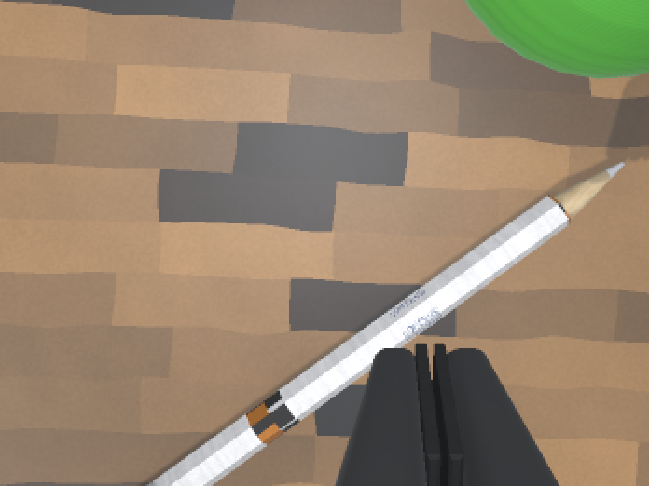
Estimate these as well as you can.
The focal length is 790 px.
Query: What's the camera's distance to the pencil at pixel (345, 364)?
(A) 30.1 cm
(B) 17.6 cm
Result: B
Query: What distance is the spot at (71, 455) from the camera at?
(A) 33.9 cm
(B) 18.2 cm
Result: B
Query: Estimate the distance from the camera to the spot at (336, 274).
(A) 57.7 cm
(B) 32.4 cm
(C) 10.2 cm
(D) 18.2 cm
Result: D
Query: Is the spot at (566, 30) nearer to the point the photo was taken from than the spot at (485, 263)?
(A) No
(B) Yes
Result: B
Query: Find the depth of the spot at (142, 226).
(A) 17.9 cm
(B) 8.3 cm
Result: A
